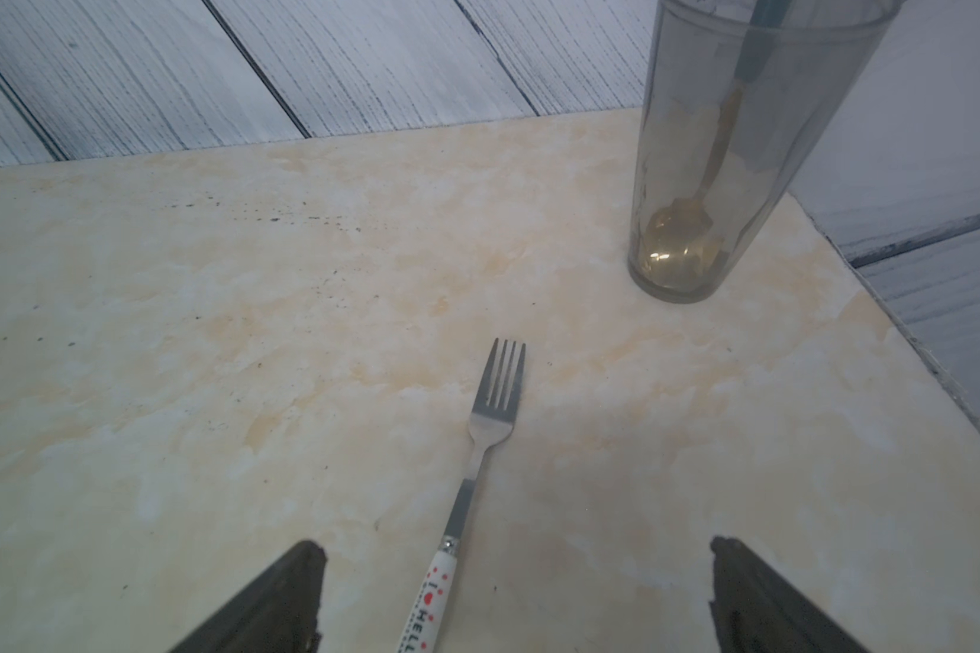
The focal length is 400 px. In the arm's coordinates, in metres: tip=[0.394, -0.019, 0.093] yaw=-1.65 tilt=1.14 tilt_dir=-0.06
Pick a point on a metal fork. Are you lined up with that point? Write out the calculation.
Metal fork: at (490, 423)
Going straight down, the gripper lands at: (530, 585)
Gap right in the picture ≈ -0.020 m
Gap up in the picture ≈ 0.063 m
Picture right, in the arm's axes = (cos(yaw), sin(yaw)) = (cos(-1.65), sin(-1.65)) = (-0.079, -0.997)
Picture up, in the arm's axes = (-sin(yaw), cos(yaw)) = (0.997, -0.079)
Move = gap right × picture right + gap up × picture up = -0.020 × (-0.079, -0.997) + 0.063 × (0.997, -0.079) = (0.064, 0.015) m
Target = tip + move = (0.394, -0.019) + (0.064, 0.015) = (0.458, -0.004) m
Distance to move = √(0.064² + 0.015²) = 0.066 m
Lined up (within 0.02 m)? 0.066 ≥ 0.02, so no
